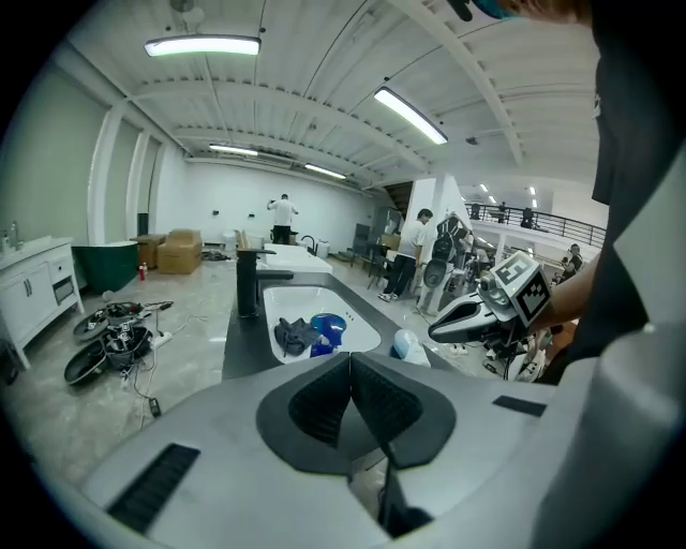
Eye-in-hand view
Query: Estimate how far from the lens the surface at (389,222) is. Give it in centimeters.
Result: 450 cm or so.
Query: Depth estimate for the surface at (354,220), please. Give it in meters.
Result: I'd say 5.44 m.
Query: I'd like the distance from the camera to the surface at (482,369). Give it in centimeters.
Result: 129 cm from the camera.
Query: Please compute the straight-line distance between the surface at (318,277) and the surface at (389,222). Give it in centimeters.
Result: roughly 419 cm
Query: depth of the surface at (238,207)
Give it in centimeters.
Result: Around 411 cm.
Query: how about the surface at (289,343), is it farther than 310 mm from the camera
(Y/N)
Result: Y.
